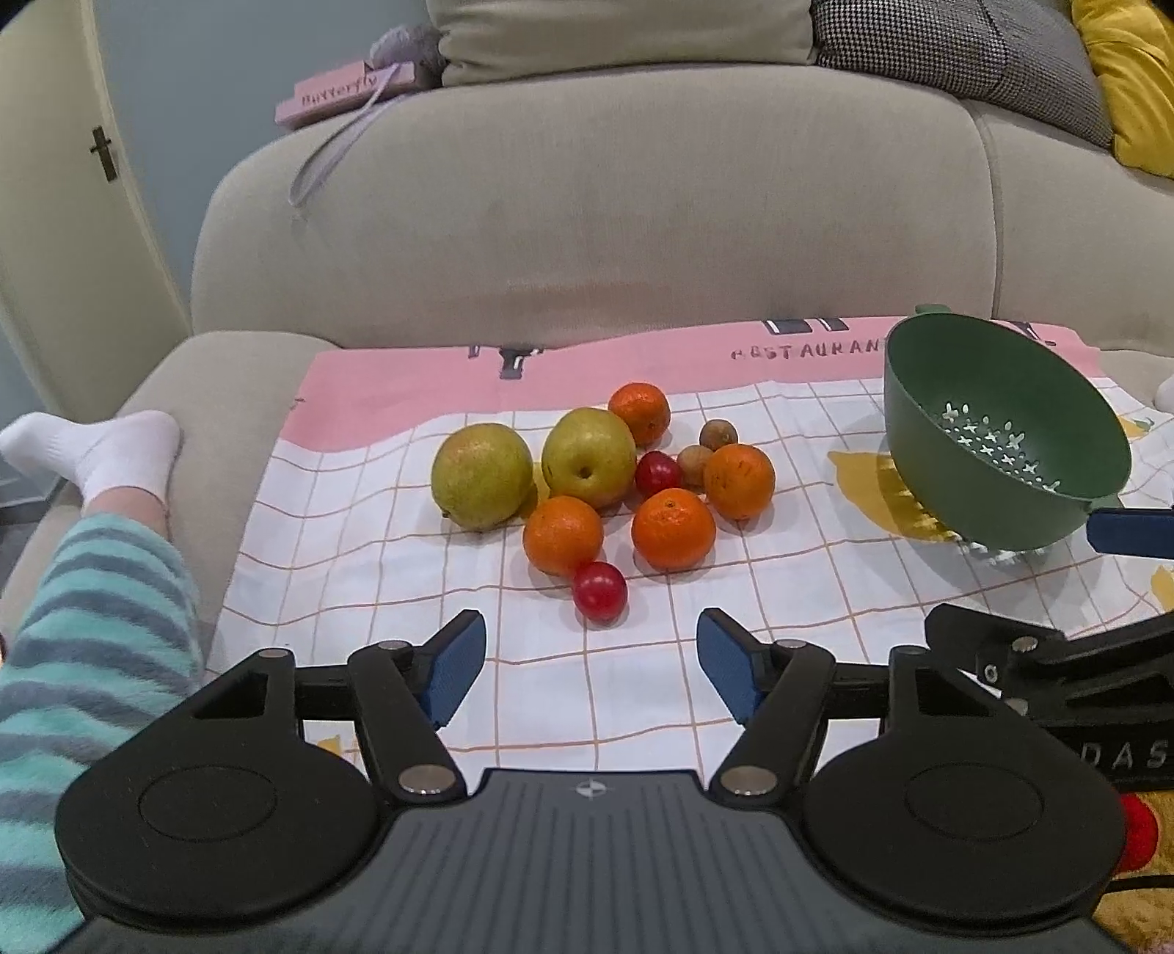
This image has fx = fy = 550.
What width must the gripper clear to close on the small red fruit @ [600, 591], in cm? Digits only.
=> 3.0
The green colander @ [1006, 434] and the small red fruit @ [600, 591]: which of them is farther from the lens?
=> green colander
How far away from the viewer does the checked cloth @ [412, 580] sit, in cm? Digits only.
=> 32.8
